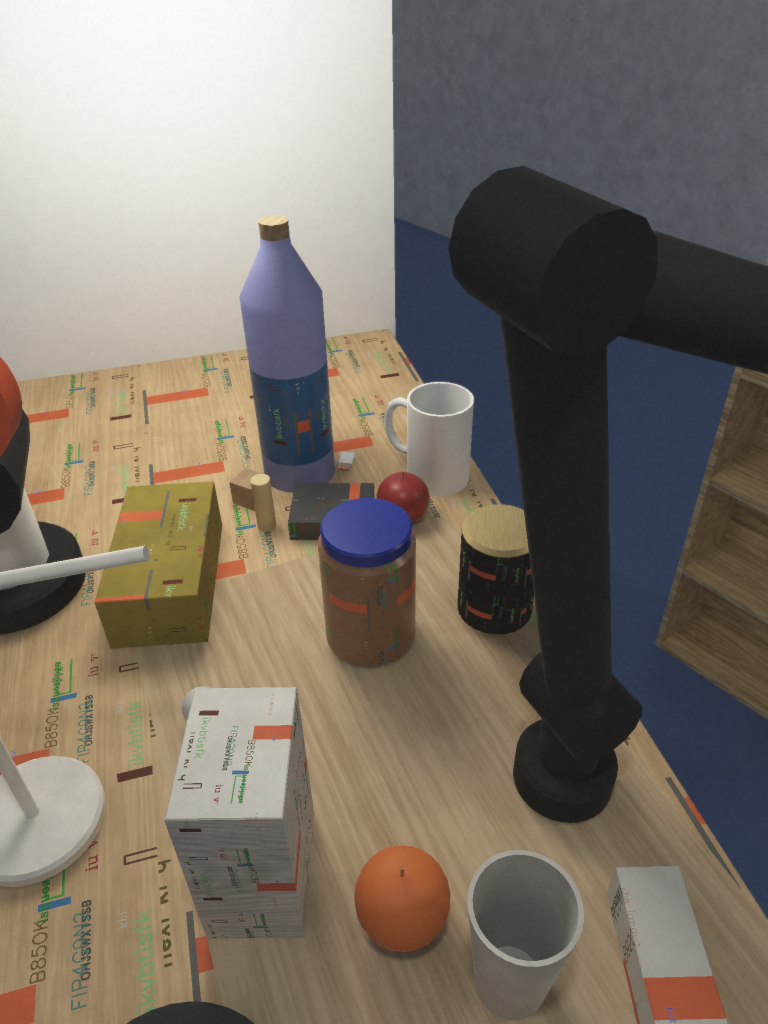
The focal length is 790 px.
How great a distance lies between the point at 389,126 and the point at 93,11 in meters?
0.393

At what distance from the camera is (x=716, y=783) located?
1.685 metres

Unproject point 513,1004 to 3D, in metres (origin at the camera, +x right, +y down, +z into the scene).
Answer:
(0.080, 0.304, 0.489)

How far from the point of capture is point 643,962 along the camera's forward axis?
0.502 meters

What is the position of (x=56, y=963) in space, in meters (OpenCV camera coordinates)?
(-0.226, 0.311, 0.547)

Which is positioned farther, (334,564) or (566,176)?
(566,176)

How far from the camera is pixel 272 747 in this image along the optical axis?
495mm

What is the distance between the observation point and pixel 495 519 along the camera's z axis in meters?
0.737

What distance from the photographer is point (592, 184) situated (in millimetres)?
3397

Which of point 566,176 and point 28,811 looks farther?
point 566,176

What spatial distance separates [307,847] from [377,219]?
909 millimetres

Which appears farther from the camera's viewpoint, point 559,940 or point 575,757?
point 575,757

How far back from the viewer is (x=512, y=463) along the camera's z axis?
2.604 m

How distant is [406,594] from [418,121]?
12.846 ft

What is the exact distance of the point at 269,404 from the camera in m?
0.885

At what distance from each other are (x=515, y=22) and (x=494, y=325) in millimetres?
1278

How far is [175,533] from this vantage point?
2.627 ft
